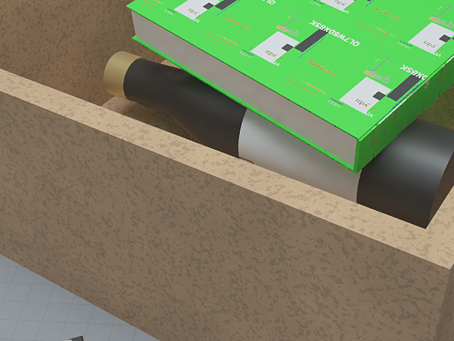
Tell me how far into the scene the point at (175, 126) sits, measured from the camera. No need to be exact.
19 inches, roughly.

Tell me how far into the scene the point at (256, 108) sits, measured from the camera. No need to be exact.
16 inches, roughly.

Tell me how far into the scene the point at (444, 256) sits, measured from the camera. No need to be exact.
9 inches, roughly.

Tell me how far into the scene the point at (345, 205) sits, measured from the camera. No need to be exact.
10 inches, roughly.

